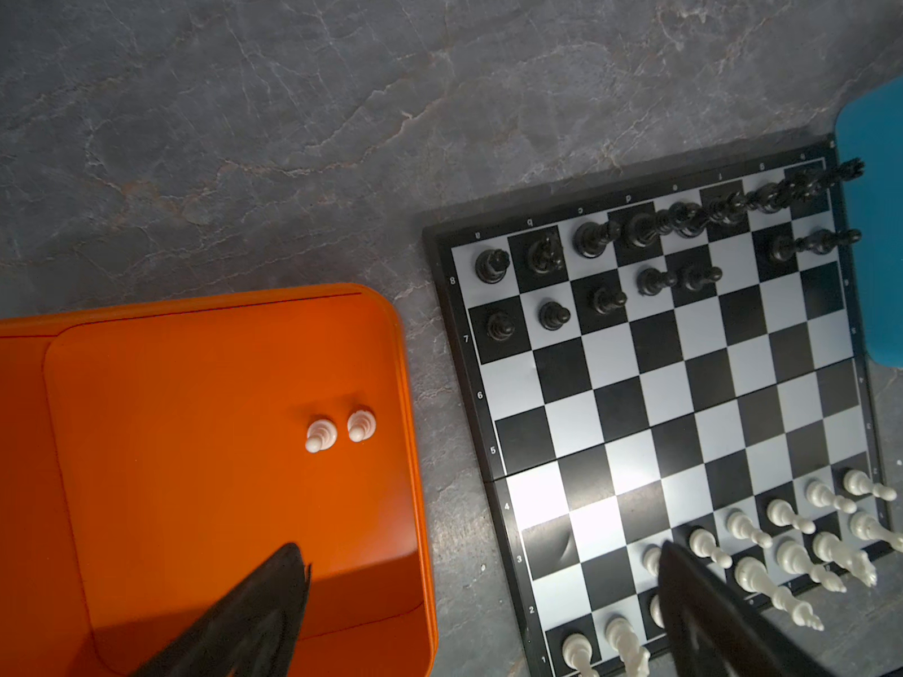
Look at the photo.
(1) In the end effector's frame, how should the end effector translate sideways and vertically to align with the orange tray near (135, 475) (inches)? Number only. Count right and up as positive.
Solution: (-7.3, -2.5)
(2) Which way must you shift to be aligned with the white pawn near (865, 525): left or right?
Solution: right
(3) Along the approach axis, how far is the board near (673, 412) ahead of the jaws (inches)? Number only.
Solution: 5.2
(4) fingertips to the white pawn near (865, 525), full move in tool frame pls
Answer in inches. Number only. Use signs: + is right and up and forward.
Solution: (10.4, -5.2, 4.5)
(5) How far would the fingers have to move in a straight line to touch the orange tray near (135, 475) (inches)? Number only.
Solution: 8.5
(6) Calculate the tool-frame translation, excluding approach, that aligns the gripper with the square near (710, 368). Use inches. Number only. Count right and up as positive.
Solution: (5.8, -1.3)
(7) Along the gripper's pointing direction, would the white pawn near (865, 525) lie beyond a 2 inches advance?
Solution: yes
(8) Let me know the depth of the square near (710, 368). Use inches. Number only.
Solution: 9.5
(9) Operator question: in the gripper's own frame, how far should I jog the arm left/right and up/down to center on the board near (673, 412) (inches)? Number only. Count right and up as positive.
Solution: (4.8, -2.2)
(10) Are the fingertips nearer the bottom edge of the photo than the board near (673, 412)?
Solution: yes
